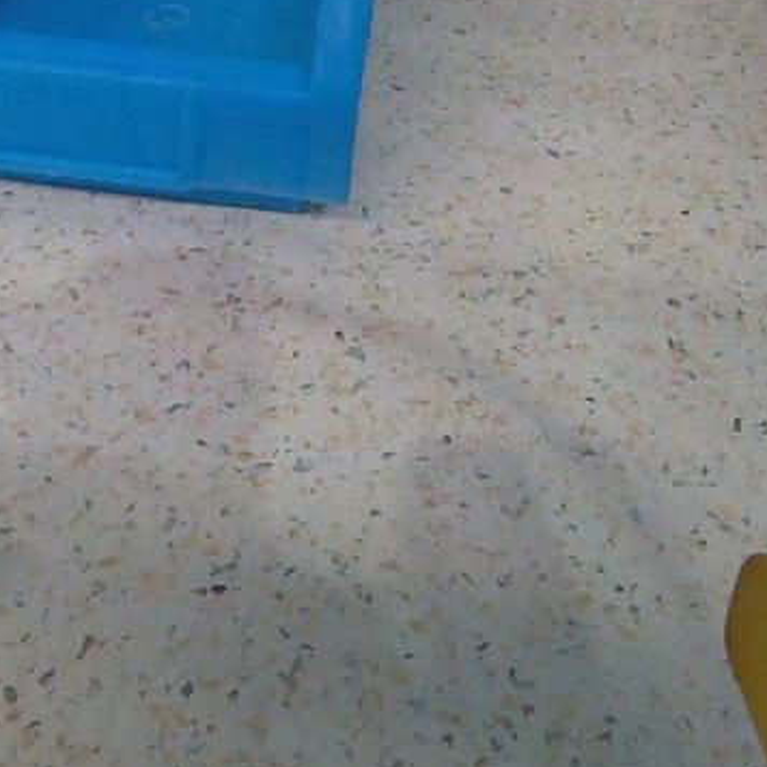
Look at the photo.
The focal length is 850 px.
fingertips to the blue bin at (123, 119) = 149 millimetres
